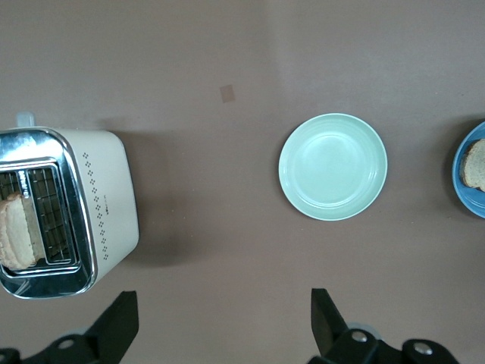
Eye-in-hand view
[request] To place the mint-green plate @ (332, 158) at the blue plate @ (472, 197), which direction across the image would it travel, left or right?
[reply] Right.
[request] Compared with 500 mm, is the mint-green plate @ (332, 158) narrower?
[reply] Yes.
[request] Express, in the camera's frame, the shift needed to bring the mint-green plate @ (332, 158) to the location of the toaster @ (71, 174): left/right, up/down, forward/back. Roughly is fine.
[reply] Left 402 mm, then down 34 mm, then back 154 mm.
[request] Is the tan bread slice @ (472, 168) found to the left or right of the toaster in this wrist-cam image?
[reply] Right.
